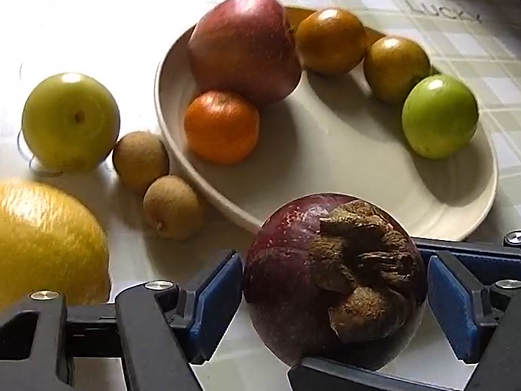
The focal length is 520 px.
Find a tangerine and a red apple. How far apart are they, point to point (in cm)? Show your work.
Tangerine: at (222, 126), depth ≈ 24.1 cm
Red apple: at (243, 49), depth ≈ 25.5 cm
Difference across the image ≈ 4.0 cm
Depth difference = 25.5 − 24.1 = 1.4 cm
Straight-line distance = √(difference across the image² + depth difference²) = √(4.0² + 1.4²) = 4.2 cm
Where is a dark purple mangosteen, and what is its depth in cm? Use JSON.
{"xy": [302, 275], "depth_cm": 12.9}
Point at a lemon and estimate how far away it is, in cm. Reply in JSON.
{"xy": [27, 247], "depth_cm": 14.0}
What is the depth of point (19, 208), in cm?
14.8
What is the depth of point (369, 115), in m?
0.33
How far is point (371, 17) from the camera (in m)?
0.43
